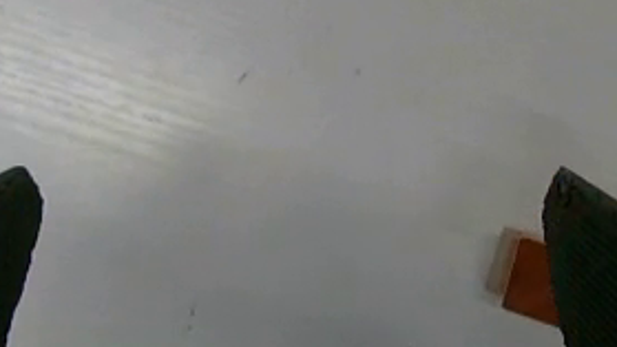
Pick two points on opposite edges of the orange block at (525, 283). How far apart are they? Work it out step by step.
Real span ≈ 3.1 cm
Endpoints: (517, 315), (537, 238)
Apparent span = sqrt((537 - 517)^2 + (315 - 238)^2) = 80 px
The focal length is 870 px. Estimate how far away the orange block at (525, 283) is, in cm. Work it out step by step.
Depth = focal length * real span / apparent span = 870 * 3.1 / 80 = 33.7 cm
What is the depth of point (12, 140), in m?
0.362
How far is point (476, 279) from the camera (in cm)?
38.8
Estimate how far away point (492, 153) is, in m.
0.394
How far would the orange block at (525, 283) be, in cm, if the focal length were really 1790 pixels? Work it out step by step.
Depth = focal length * real span / apparent span = 1790 * 3.1 / 80 = 69.4 cm
